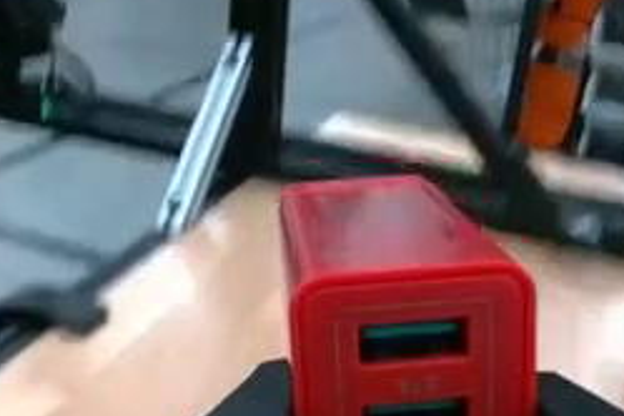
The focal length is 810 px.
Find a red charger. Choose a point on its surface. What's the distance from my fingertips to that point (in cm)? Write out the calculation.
Where the fingertips would meet: pixel (402, 397), depth ≈ 10.9 cm
Red charger: pixel (407, 399), depth ≈ 8.8 cm
Ahead = object depth − fingertip depth = 8.8 − 10.9 = -2.1 cm
Right of the fingertips ≈ -0.2 cm
Down from the fingertips ≈ -0.3 cm
Straight-line distance = √(ahead² + right² + down²) = √((-2.1)² + (-0.2)² + (-0.3)²) = 2.1 cm
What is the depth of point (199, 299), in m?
0.473
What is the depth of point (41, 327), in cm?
43.6
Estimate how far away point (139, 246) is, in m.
0.527
